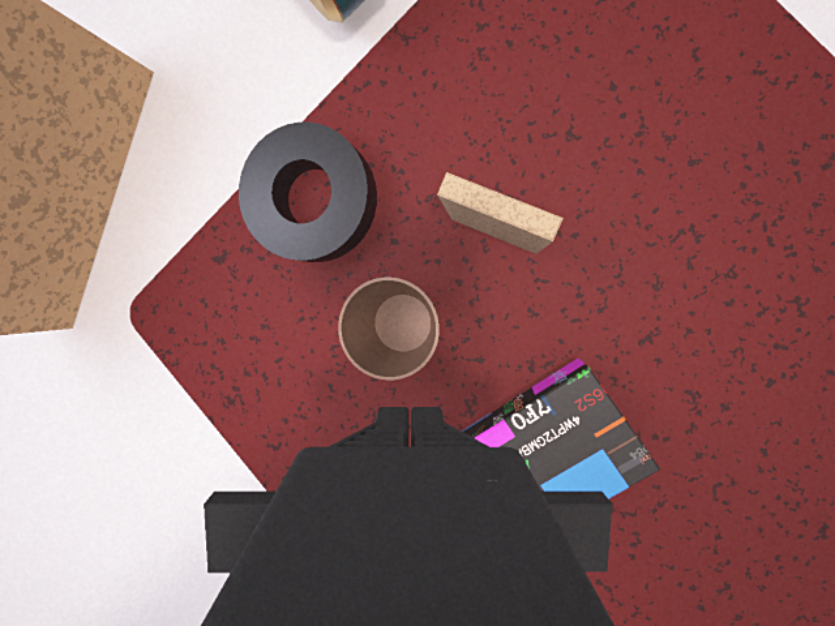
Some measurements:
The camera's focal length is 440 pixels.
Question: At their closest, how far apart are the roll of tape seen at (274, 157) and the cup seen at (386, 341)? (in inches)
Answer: 1.1

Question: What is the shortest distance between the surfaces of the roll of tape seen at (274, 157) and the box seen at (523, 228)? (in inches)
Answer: 1.6

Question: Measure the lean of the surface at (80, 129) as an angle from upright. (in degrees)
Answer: 0

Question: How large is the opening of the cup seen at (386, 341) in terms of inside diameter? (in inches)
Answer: 1.7

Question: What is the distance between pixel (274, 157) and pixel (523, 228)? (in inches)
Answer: 5.3

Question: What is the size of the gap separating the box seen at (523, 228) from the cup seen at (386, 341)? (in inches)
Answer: 1.4

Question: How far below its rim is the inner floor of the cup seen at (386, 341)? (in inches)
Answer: 1.3

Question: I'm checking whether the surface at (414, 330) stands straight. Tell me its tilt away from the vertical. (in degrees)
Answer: 90

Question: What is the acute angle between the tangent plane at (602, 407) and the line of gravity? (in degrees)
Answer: 90

